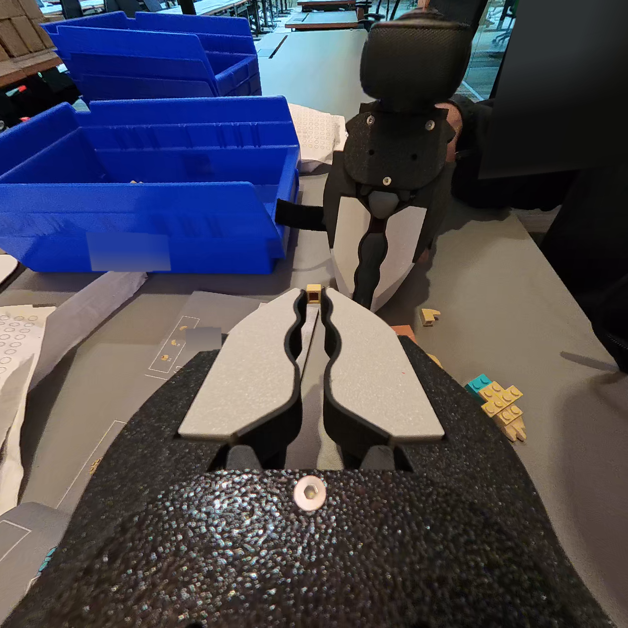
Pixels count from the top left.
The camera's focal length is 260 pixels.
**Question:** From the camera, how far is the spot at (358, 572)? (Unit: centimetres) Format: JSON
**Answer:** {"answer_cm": 4.0}

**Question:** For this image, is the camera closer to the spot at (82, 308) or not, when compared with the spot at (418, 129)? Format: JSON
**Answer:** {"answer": false}

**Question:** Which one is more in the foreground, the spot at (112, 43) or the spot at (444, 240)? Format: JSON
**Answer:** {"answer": "spot at (444, 240)"}

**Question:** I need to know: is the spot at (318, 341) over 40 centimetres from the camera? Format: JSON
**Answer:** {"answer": false}

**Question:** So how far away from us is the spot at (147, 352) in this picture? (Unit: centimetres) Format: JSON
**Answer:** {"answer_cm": 22.5}

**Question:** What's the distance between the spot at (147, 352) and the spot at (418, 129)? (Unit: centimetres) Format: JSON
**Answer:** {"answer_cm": 27.0}

